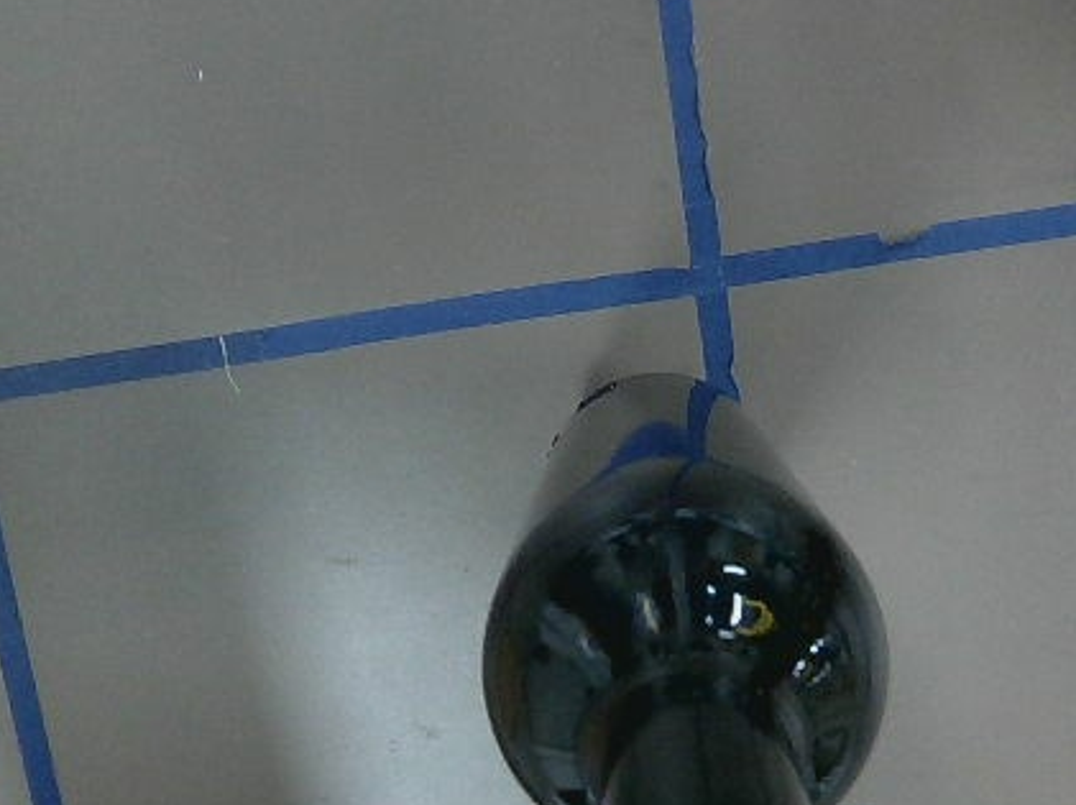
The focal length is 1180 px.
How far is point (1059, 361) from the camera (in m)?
0.377
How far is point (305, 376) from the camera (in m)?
0.376
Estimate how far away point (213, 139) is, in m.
0.365
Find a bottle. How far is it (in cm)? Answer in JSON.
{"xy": [688, 655], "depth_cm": 17.8}
